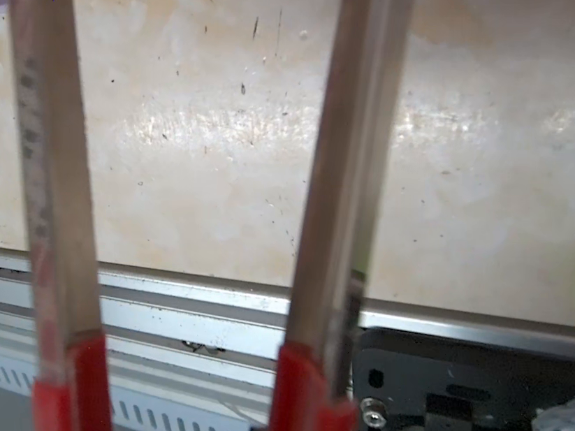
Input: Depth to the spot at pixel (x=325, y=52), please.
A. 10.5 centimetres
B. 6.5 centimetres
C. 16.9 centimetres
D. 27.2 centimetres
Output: C.
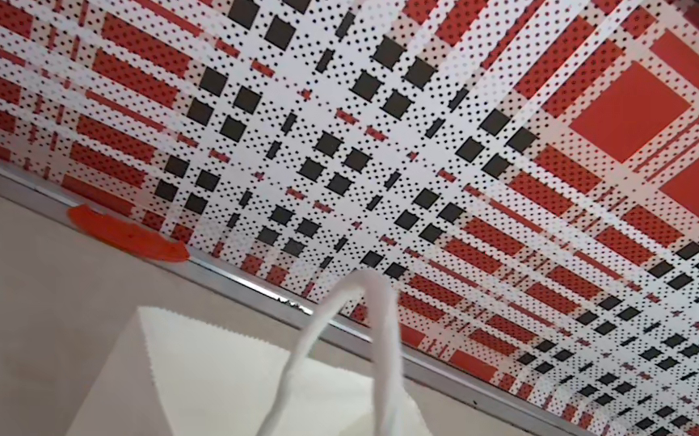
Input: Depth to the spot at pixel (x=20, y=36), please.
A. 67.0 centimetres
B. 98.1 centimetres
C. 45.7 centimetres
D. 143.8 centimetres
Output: C.
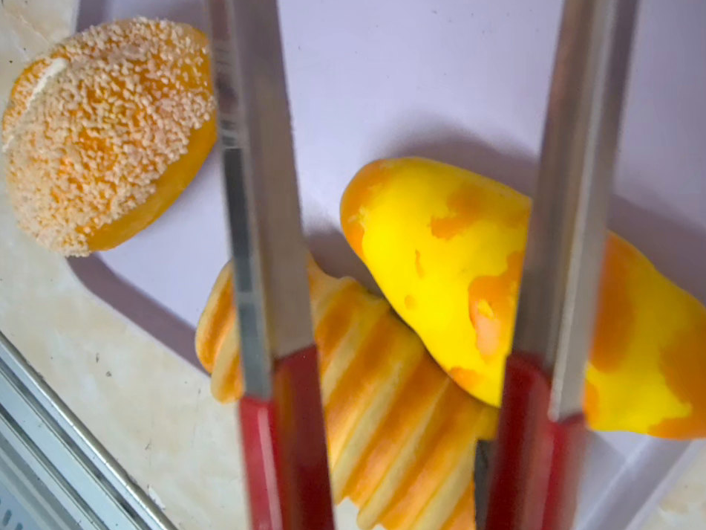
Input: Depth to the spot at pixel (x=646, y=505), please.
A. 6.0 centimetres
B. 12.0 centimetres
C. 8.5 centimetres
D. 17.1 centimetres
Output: D.
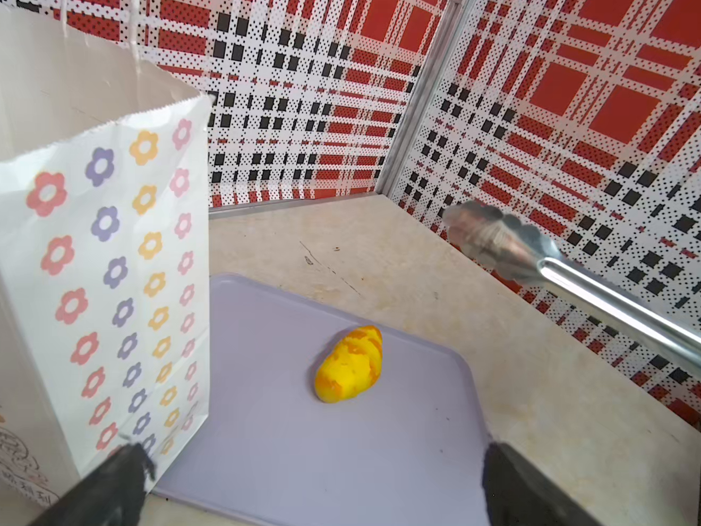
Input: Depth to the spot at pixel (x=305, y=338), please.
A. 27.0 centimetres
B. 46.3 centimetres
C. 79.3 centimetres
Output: B.
